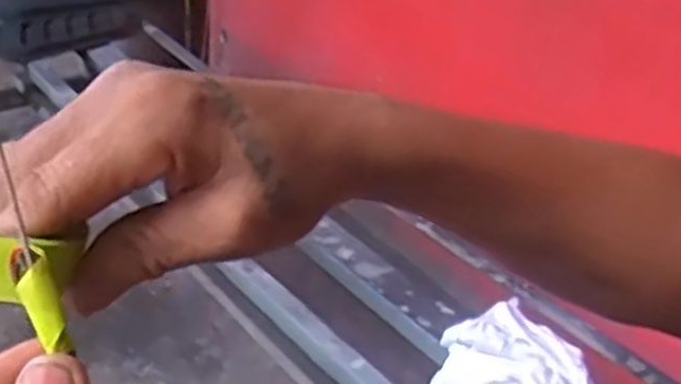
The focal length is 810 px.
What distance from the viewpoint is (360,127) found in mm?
309

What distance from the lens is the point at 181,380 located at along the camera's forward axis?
120.1 cm

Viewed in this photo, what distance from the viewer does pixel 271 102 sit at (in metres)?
0.288

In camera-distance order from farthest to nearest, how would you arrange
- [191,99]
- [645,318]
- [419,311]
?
[419,311], [645,318], [191,99]

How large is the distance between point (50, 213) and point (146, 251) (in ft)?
0.121

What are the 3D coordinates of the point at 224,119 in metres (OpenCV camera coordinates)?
(-0.039, -0.024, 0.272)

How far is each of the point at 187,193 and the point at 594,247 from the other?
20.0 cm

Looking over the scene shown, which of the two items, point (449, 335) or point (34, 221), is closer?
point (34, 221)

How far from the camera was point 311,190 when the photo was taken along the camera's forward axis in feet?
0.967

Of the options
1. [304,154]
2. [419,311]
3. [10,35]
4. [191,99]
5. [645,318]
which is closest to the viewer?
[191,99]

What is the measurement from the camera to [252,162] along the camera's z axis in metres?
0.275

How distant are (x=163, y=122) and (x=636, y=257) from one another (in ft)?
0.773

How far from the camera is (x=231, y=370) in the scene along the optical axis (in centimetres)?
122.7

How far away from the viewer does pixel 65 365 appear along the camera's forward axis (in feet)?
0.746

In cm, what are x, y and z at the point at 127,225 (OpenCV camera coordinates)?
(-7.3, 1.2, 27.7)

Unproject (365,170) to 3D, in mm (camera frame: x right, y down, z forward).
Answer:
(10, -8, 316)

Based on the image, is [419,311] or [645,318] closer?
[645,318]

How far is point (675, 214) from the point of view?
14.80 inches

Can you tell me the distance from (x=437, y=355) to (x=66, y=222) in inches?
25.07

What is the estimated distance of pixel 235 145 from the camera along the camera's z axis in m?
0.272

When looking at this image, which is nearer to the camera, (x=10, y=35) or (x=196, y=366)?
(x=196, y=366)

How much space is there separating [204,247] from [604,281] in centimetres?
21.0
